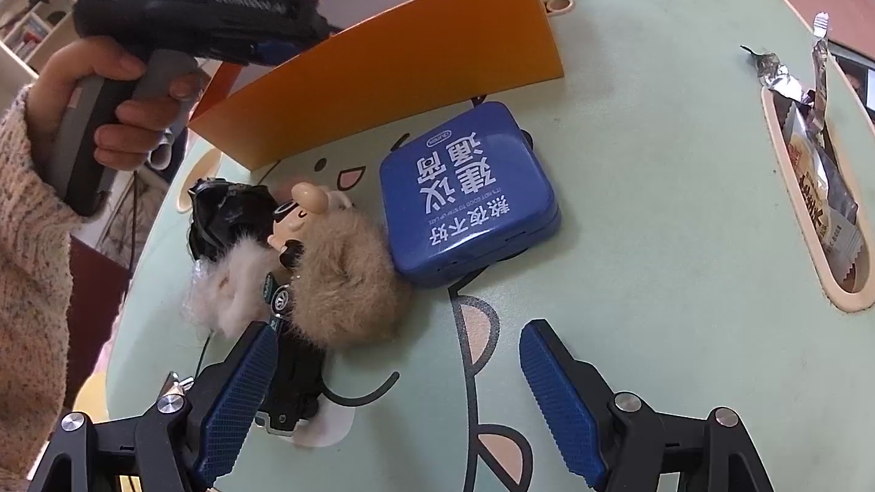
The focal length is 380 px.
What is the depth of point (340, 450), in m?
0.13
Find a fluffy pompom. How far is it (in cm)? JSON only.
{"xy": [349, 291], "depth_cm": 13.6}
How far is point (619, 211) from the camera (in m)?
0.13
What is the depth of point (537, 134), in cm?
16.5
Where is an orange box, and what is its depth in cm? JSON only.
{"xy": [437, 9], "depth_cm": 14.7}
